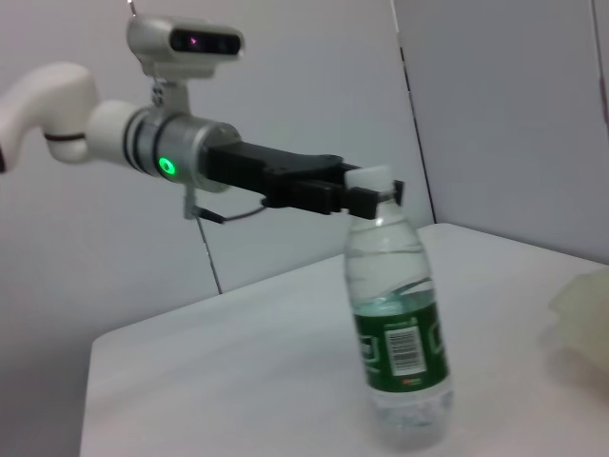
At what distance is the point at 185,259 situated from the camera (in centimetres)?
89.6

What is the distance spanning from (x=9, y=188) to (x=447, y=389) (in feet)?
2.173

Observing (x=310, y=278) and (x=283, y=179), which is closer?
(x=283, y=179)

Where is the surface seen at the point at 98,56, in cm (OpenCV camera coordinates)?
(-29.7, -24.3, 81.5)

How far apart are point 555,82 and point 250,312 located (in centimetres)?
48.1

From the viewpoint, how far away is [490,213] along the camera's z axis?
874 mm

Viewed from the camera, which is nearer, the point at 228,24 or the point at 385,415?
the point at 385,415

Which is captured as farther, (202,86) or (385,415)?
(202,86)

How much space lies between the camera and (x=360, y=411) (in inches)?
19.70

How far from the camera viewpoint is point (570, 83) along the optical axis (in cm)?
64.7

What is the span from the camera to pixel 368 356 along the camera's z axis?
41.8 cm

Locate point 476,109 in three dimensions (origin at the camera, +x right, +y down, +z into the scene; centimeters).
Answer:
(23.6, -17.2, 82.6)

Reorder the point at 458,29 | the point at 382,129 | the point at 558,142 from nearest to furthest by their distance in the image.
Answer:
1. the point at 558,142
2. the point at 458,29
3. the point at 382,129

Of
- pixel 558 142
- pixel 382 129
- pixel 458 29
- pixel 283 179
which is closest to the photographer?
pixel 283 179

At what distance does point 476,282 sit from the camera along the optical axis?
0.716 metres

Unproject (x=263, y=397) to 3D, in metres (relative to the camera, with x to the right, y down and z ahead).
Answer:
(-0.047, 0.163, 0.564)

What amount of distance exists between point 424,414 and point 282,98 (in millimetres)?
617

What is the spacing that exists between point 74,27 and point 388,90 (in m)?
0.488

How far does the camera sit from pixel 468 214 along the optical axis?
0.930 meters

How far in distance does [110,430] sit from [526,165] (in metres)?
0.588

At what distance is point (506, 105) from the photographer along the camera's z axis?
76.1 cm

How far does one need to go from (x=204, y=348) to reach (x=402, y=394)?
14.43 inches

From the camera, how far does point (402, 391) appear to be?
40.7cm
